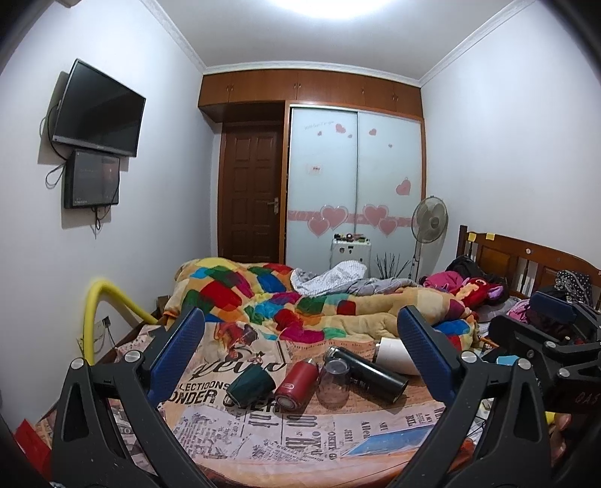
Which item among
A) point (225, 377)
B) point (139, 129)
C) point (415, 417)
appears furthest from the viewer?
point (139, 129)

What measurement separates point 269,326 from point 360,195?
1.778 m

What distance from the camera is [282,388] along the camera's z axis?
374 mm

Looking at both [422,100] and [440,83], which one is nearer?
[440,83]

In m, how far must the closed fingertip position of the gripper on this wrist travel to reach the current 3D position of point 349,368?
0.406

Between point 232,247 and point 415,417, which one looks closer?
point 415,417

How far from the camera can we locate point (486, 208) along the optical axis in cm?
127.1

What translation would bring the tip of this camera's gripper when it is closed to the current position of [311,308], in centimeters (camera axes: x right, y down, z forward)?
(4.4, 25.2, 84.7)

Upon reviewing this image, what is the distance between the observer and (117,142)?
943 mm

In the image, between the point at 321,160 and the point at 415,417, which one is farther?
the point at 321,160

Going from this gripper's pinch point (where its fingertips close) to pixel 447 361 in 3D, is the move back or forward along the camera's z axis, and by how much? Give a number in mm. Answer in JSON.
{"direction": "back", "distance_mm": 62}

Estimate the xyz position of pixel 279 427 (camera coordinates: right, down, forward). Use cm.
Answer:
(-4.1, 34.7, 32.7)

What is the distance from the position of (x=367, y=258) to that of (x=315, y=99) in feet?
5.558

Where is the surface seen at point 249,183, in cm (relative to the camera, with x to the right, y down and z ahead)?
(-66.7, -75.5, 286.3)

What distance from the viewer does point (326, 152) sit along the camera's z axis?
7.279 feet

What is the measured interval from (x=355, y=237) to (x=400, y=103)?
5.363 ft

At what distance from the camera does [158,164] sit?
1.564 metres

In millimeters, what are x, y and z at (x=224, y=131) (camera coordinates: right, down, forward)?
(-1033, -1495, 2743)

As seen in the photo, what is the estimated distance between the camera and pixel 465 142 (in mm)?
1444

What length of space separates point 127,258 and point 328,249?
6.064 feet

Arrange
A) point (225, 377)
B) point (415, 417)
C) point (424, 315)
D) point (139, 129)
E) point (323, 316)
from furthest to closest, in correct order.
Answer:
1. point (139, 129)
2. point (323, 316)
3. point (424, 315)
4. point (225, 377)
5. point (415, 417)

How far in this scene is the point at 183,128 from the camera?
1.885 meters

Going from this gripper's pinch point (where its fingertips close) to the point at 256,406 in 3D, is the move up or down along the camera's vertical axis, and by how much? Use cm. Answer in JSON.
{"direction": "down", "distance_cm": 30.1}

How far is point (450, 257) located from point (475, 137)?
107.1cm

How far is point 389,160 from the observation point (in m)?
2.206

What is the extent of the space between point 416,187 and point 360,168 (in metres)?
0.665

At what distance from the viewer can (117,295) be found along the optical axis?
3.489ft
